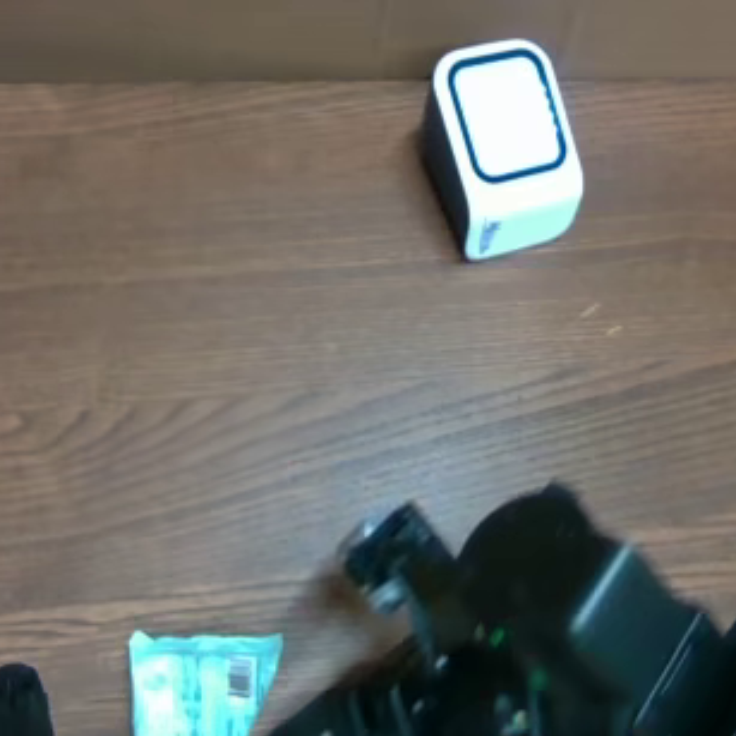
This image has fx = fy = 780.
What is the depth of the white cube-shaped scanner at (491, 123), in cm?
52.6
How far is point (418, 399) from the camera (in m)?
0.54
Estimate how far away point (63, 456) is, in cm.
48.6
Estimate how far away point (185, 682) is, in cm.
43.5
